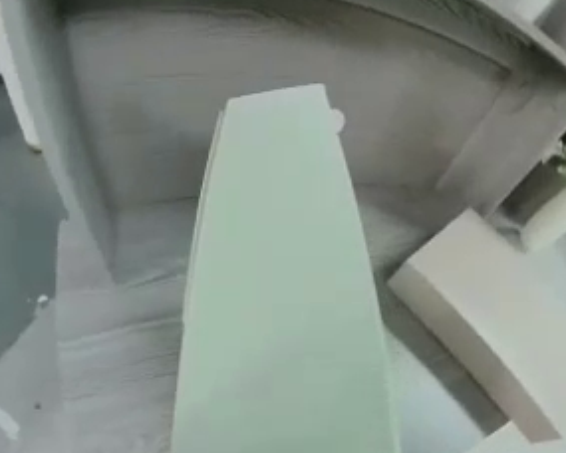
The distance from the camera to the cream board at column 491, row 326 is 32.0 centimeters.
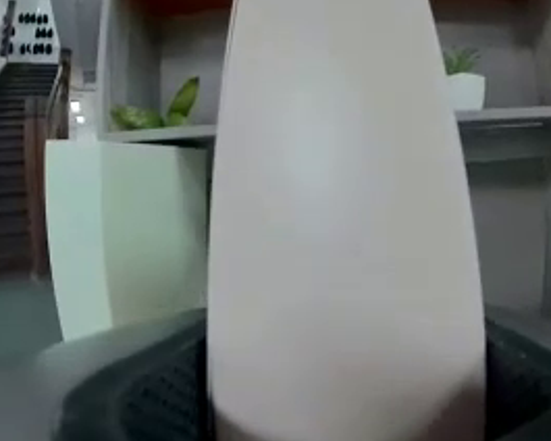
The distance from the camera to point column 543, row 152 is 35.7 centimeters.
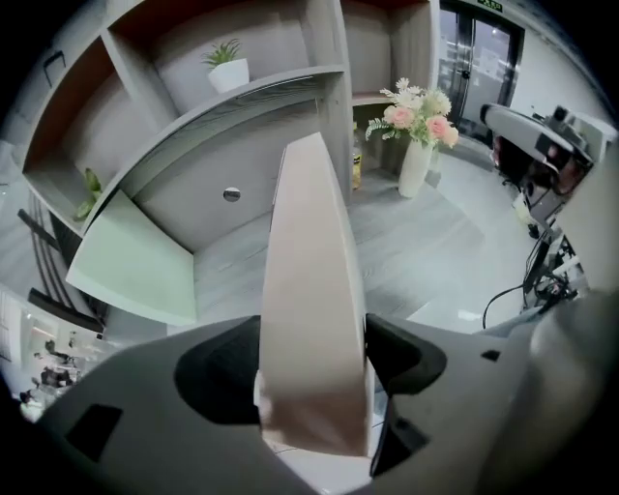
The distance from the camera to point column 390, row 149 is 42.1 centimeters.
